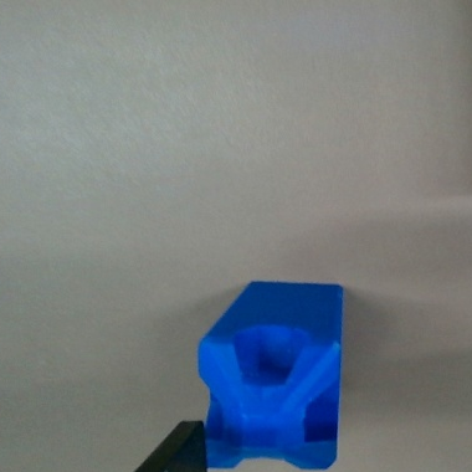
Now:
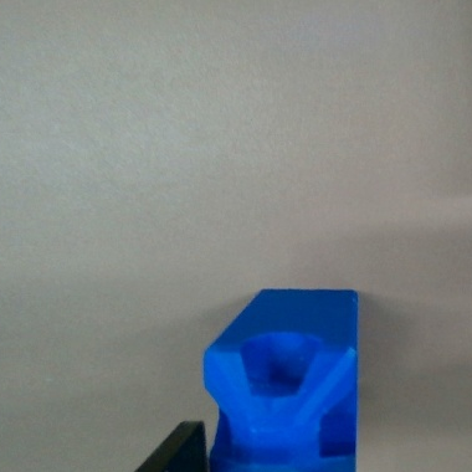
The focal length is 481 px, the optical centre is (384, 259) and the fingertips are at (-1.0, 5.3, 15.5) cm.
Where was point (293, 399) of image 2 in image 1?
[281, 388]
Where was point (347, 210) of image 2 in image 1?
[335, 208]
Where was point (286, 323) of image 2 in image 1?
[275, 316]
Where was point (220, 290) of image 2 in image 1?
[211, 281]
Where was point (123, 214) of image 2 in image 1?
[118, 205]
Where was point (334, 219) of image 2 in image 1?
[323, 216]
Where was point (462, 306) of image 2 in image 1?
[442, 301]
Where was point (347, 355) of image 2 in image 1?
[332, 349]
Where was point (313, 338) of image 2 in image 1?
[300, 331]
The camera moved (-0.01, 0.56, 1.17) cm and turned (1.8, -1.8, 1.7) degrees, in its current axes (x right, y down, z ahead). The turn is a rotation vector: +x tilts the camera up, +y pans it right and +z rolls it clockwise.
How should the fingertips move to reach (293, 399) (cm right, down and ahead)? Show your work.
In image 1: (281, 388)
Lens distortion: small
Without the rotation = (281, 388) rotated by (-1.8, 1.8, -1.7) degrees = (300, 406)
Parallax in x = 300 - 293 = 7 px, too small to triangulate
Depth ~ 13.3 cm
Right of the camera = (x - centre x) * depth / focal length = (293 - 384) * 13.3 / 481 = -2.5 cm
Down from the camera = (y - centre y) * depth / focal length = (399 - 259) * 13.3 / 481 = 3.9 cm
Offset = (right, down, depth) - fingertips = (-2.5, 3.9, 13.3) - (-1.0, 5.3, 15.5) = (-1.5, -1.4, -2.2) cm
Is that point where the fingertips would close? maybe
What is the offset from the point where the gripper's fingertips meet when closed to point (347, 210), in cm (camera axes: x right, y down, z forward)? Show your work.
In image 1: (335, 208)
Lens distortion: small
Without the rotation = (335, 208) rotated by (-1.8, 1.8, -1.7) degrees = (349, 225)
Parallax in y = 225 - 210 = 15 px
Pixels from centre = 225 - 259 = -34 px
Depth = (focal length * move down - pixels from centre * move ahead) / parallax = (481 * 0.56 - (-34) * 1.17) / 15 = (269.36 - (-39.78)) / 15 = 309.14 / 15 = 20.6 cm
Right of the camera = (x - centre x) * depth / focal length = (347 - 384) * 20.6 / 481 = -1.6 cm
Down from the camera = (y - centre y) * depth / focal length = (210 - 259) * 20.6 / 481 = -2.1 cm
Offset = (right, down, depth) - fingertips = (-1.6, -2.1, 20.6) - (-1.0, 5.3, 15.5) = (-0.6, -7.4, 5.1) cm
Is that point where the fingertips would close? no
